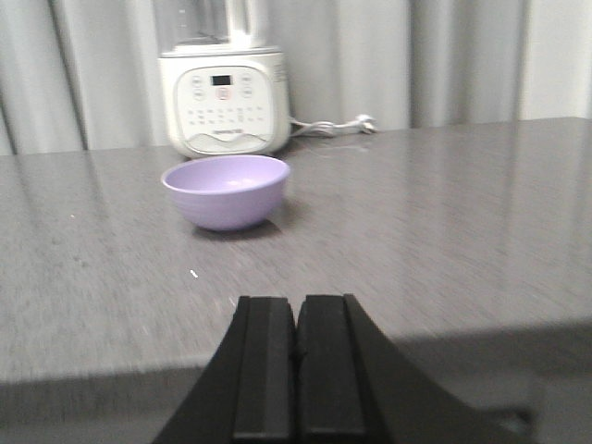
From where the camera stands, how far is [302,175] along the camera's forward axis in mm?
662

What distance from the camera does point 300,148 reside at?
2.681 feet

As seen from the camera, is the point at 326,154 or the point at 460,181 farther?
the point at 326,154

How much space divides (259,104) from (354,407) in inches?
25.87

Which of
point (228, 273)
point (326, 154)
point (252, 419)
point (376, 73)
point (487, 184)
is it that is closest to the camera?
point (252, 419)

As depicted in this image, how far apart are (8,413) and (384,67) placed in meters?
0.802

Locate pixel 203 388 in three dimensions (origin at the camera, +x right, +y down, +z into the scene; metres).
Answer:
(-0.016, 0.031, 0.080)

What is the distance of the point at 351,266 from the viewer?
40.0 centimetres

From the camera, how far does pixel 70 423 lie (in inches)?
12.17

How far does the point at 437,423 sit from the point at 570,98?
1.063 meters

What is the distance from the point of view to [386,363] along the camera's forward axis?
0.085 meters

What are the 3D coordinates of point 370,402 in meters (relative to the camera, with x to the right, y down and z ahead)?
(0.012, 0.032, 0.075)

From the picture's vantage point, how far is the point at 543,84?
36.77 inches

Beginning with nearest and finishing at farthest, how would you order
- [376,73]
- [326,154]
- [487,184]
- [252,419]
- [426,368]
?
[252,419], [426,368], [487,184], [326,154], [376,73]

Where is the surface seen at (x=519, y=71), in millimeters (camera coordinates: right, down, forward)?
(445, -272, 927)

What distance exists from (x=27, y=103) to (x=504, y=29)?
3.032 feet

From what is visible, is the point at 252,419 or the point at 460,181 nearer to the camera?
the point at 252,419

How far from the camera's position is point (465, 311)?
0.333 m

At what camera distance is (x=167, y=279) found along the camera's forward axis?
1.297 feet

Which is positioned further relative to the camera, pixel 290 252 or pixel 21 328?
pixel 290 252

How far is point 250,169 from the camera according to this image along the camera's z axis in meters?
0.551

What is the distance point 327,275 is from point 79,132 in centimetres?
69.6

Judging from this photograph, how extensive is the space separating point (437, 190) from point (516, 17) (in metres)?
0.533
